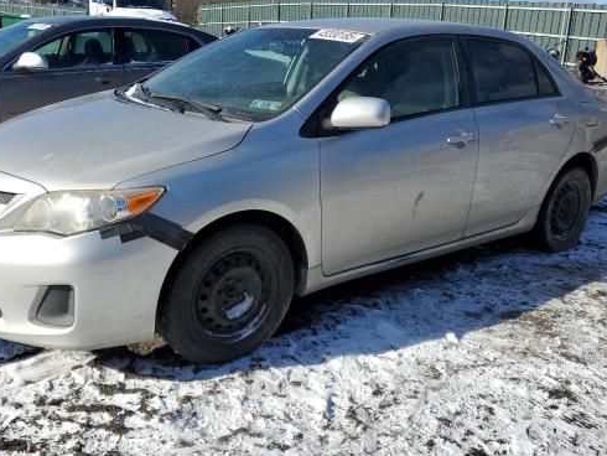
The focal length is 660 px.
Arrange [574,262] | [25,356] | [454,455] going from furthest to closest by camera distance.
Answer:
[574,262] > [25,356] > [454,455]

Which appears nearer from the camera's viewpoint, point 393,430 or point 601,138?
point 393,430

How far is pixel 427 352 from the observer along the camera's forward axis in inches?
135

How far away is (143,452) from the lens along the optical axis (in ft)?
8.30

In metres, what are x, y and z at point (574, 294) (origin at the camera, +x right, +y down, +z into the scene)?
(1.74, 0.42, 4.32)

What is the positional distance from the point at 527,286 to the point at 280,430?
2.32 m

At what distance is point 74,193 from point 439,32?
245cm

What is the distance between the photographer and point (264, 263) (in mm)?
3165

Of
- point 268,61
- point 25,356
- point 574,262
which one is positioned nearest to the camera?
point 25,356

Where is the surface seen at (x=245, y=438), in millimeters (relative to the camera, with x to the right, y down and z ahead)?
(-231, 837, 2665)

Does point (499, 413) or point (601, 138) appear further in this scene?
point (601, 138)

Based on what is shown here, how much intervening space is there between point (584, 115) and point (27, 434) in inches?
162

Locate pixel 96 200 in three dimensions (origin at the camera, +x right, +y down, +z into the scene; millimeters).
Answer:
(-850, -114, 2671)

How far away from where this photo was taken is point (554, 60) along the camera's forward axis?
485 cm

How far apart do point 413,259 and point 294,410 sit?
139cm

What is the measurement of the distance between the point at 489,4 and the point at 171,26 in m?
18.1

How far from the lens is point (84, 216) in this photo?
2.66 m

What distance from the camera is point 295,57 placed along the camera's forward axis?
146 inches

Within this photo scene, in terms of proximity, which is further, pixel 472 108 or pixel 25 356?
pixel 472 108

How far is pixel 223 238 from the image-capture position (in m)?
2.95

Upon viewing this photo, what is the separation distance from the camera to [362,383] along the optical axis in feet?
10.2

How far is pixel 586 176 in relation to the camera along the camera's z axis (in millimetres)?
4989

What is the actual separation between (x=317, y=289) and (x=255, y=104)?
1.02m
